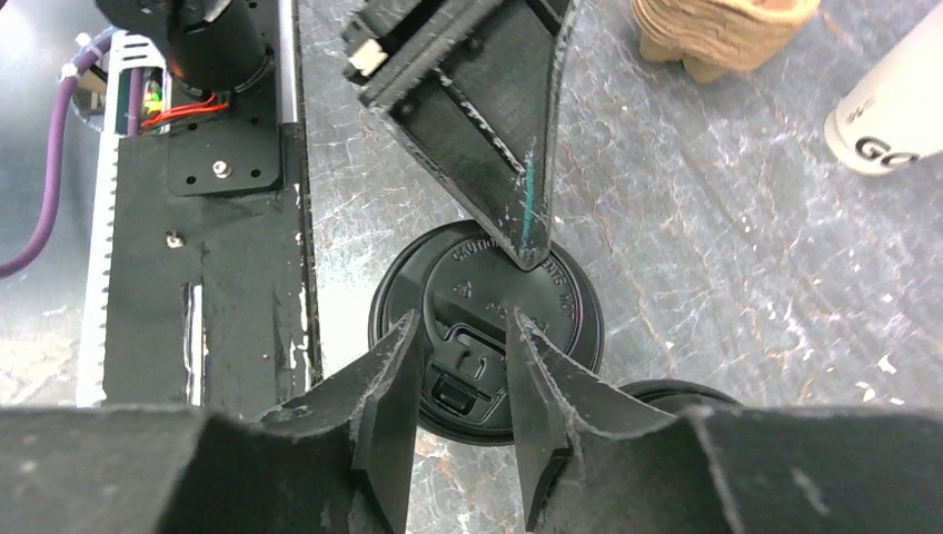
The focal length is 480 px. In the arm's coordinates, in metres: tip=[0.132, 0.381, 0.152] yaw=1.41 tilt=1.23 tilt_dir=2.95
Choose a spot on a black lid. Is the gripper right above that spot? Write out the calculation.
Black lid: pixel (453, 278)
Going straight down, the gripper lands at: (459, 340)
Offset right in the picture ≈ -0.002 m
Offset up in the picture ≈ 0.024 m
Picture right, in the arm's axes = (cos(yaw), sin(yaw)) = (cos(1.41), sin(1.41)) = (0.160, 0.987)
Picture up, in the arm's axes = (-sin(yaw), cos(yaw)) = (-0.987, 0.160)
Move = offset right * picture right + offset up * picture up = -0.002 * (0.160, 0.987) + 0.024 * (-0.987, 0.160) = (-0.024, 0.002) m
Target = tip + move = (0.132, 0.381) + (-0.024, 0.002) = (0.108, 0.383) m
Distance to move = sqrt((-0.024)^2 + 0.002^2) = 0.024 m
Lined up (within 0.02 m)? 0.024 >= 0.02, so no
